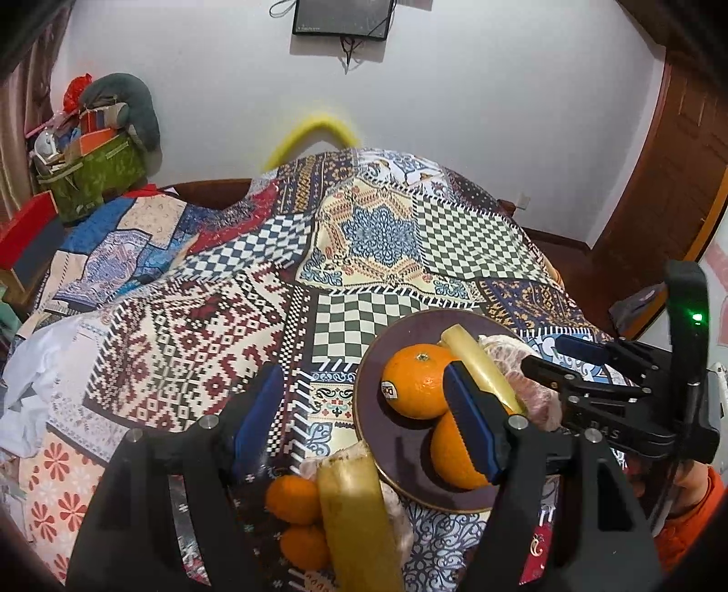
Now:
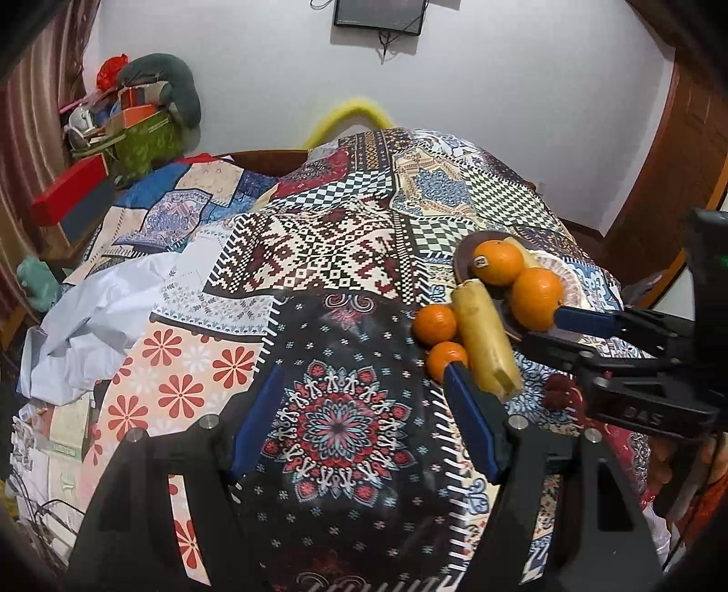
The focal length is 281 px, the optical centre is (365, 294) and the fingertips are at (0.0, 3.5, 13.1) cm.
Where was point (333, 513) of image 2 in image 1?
out of view
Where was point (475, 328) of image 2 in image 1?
[334, 531]
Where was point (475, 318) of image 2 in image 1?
[335, 518]
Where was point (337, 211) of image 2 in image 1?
[211, 301]
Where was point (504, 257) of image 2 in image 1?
[425, 386]
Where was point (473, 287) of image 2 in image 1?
[341, 470]
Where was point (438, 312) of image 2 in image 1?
[294, 491]
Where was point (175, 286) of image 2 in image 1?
[60, 397]
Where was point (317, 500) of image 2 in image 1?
out of view
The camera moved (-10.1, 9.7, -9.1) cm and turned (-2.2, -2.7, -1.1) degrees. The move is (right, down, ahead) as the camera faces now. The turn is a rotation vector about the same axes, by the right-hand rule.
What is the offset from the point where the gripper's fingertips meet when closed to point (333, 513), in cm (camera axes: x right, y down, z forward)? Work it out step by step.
Same point in image 1: out of view, so can't triangulate
Depth by eye: about 13.0 cm
Right of the camera: about -1.9 cm
Down from the camera: about 13.3 cm
From the fingertips = (right, down, depth) - fingertips = (-1.9, 13.3, 13.0) - (0.0, 3.5, 13.1) = (-1.9, 9.8, -0.1) cm
Between the fingers? no
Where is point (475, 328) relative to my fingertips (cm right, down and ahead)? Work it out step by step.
Same point in image 1: (334, 531)
Lens distortion: too large to triangulate
Depth by eye: about 20.9 cm
Right of the camera: about 8.8 cm
Down from the camera: about 2.7 cm
From the fingertips = (right, down, depth) - fingertips = (8.8, 2.7, 20.9) - (0.0, 3.5, 13.1) = (8.8, -0.8, 7.8) cm
Between the fingers? no
